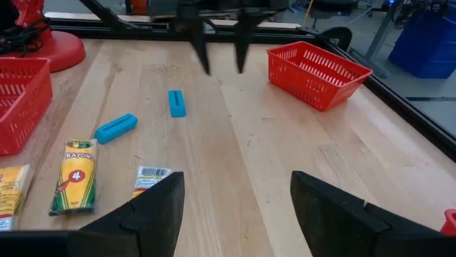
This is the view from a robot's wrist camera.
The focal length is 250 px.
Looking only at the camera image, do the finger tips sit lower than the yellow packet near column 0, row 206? no
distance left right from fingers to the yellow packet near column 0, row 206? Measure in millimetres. 198 to the left
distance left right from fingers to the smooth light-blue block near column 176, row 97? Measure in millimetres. 70 to the left
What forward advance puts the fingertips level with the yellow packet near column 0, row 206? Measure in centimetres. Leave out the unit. 8.4
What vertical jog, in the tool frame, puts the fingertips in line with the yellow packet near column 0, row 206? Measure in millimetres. 75 down
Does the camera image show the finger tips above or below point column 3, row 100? below
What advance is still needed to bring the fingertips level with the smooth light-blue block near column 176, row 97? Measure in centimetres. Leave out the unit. 28.7
